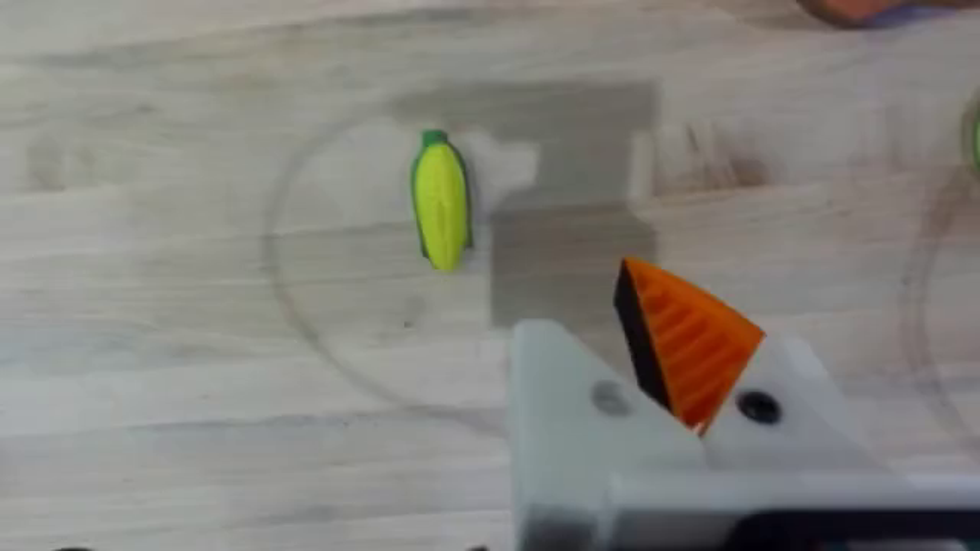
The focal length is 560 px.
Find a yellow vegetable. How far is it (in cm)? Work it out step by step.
Position in the image: (440, 199)
Endpoints: (438, 130), (443, 269)
Apparent size = sqrt((443 - 438)**2 + (269 - 130)**2) = 139 px
Physical size ~ 9.0 cm
Depth = focal length * physical size / apparent size = 560 * 9.0 / 139 = 36.3 cm
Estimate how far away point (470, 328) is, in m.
0.399
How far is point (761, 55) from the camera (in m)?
0.375
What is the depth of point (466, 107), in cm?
39.2
